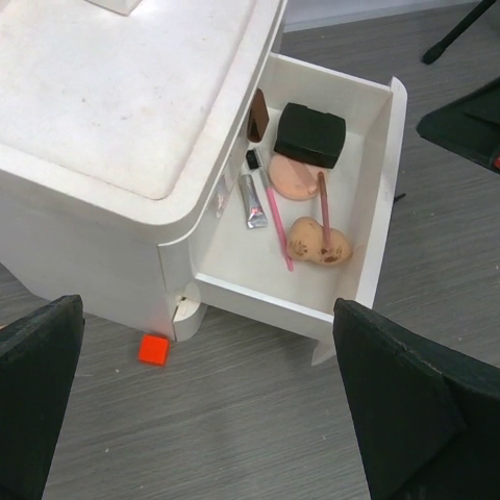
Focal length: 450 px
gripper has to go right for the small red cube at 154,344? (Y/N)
N
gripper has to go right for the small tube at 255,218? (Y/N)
Y
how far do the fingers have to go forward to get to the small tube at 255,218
roughly 8.4 inches
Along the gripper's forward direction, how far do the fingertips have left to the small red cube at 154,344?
roughly 5.1 inches
